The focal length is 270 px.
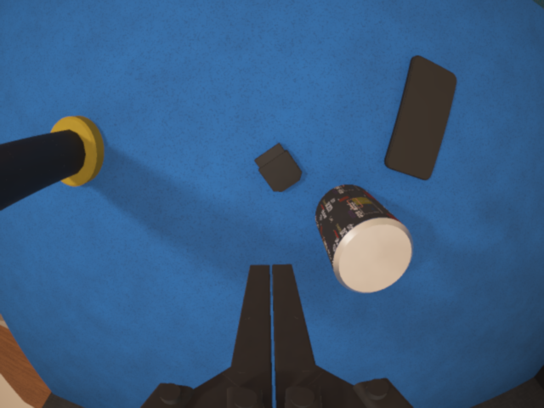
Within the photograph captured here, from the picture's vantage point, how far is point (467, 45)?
0.793ft

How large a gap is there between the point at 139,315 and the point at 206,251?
0.591ft

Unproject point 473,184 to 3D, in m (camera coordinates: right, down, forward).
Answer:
(0.279, -0.026, 0.303)

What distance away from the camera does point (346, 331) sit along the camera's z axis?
1.251 ft

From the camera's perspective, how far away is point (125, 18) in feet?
0.77

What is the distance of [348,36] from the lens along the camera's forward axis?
0.25 m

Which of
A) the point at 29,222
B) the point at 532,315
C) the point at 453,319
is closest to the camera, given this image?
the point at 29,222

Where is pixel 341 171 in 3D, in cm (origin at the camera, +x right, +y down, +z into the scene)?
(7.8, -3.7, 29.9)

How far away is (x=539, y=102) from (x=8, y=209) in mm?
896

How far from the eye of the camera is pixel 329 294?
13.99 inches

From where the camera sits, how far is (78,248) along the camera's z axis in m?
0.33

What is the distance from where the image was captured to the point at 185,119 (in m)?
0.28

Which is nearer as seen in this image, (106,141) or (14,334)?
(106,141)

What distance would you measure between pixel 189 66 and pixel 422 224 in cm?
34.4

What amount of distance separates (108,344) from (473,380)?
0.88m

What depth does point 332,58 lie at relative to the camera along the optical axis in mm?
257

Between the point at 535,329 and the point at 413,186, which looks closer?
the point at 413,186
